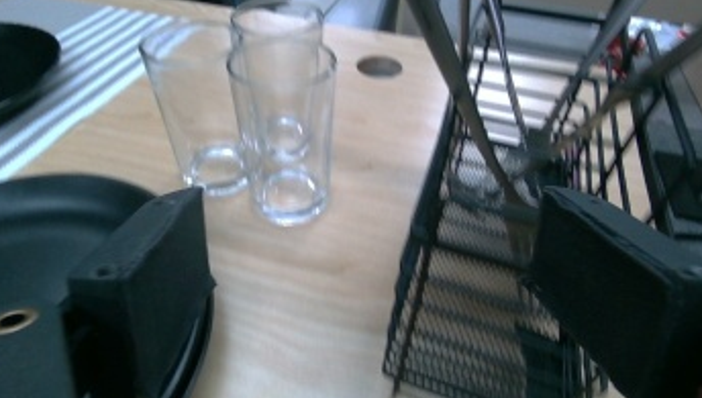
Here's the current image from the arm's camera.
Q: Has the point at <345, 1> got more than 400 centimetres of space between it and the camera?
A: No.
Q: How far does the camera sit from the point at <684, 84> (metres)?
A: I'd say 1.817 metres.
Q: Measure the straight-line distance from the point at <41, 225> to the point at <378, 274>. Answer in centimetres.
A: I get 21.5 centimetres.
